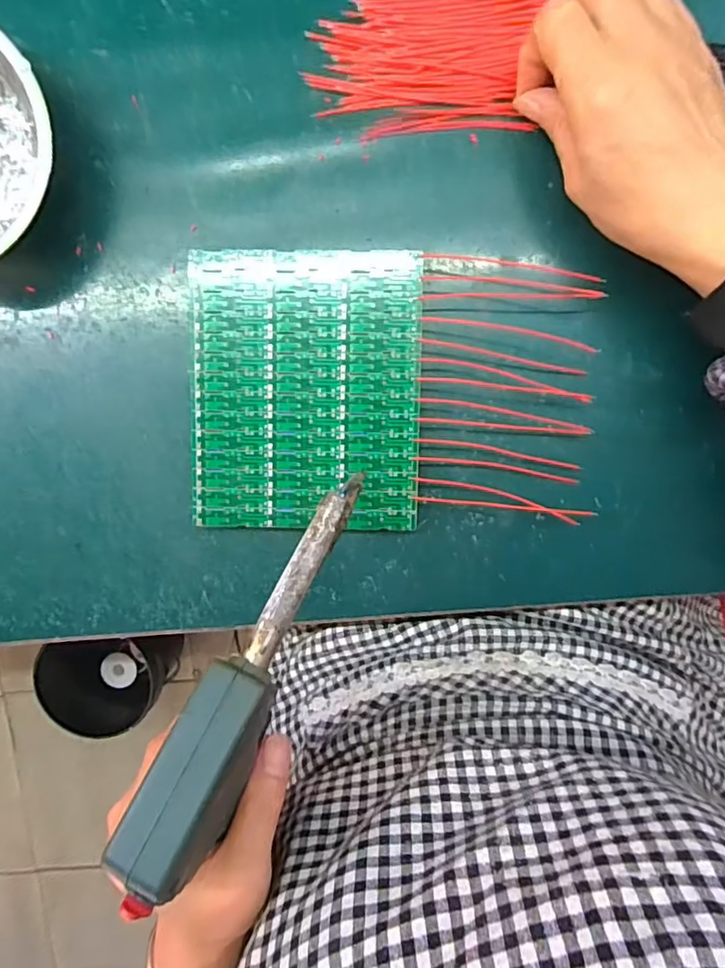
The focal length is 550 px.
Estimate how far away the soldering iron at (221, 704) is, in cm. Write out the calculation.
Opposite edges: (361, 479), (122, 917)
Physical size parallel to the image plane ~ 21.9 cm
Size in pixels = sqrt((361 - 122)**2 + (917 - 479)**2) = 499 px
Distance from the camera = focal length * physical size / size in pixels = 550 * 21.9 / 499 = 24.1 cm
